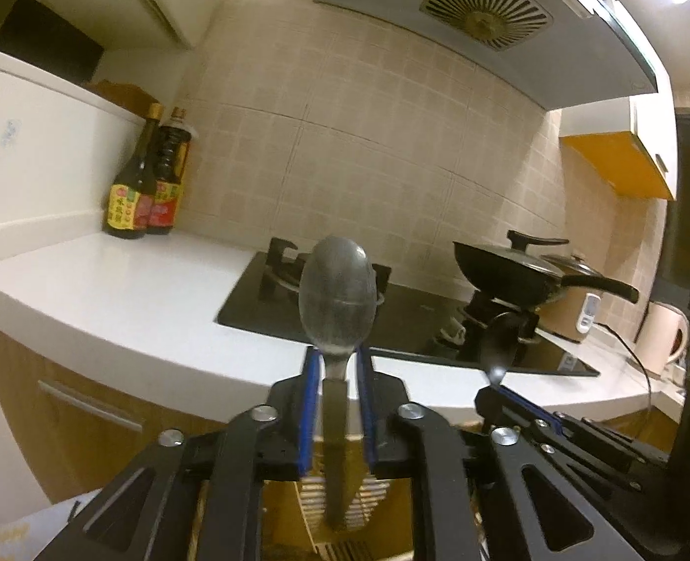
(1) Checking: how far is pixel (460, 129) from the metal spoon at (337, 294)? Tell me briefly.
Solution: Straight-line distance, pixel (460, 129) to the metal spoon at (337, 294): 900 mm.
(2) Along the viewing direction, how far away is the black spoon at (505, 343)? Use a full sentence.
Solution: From the lens, the black spoon at (505, 343) is about 162 mm away.
(3) how far is pixel (536, 466) from the black spoon at (505, 343) in real life
Use a full sentence.
Solution: The 3D distance between the black spoon at (505, 343) and pixel (536, 466) comes to 120 mm.
(4) Pick the farther one: the metal spoon at (337, 294) or pixel (238, 320). Use a full sentence.
Solution: Depth comparison of the metal spoon at (337, 294) and pixel (238, 320): the farther is pixel (238, 320).
(5) Pixel (460, 129): more than 2000 mm from the lens or not? Answer yes or no.
Solution: no
(6) For this photo, is pixel (120, 306) or pixel (536, 466) closer to the camera? Use a full sentence.
Solution: Of pixel (536, 466) and pixel (120, 306), the one nearer the lens is pixel (536, 466).
(7) Please give distance of pixel (382, 381) from pixel (163, 178). Use a full sentence.
Solution: As the crow flies, pixel (382, 381) to pixel (163, 178) is 652 mm.
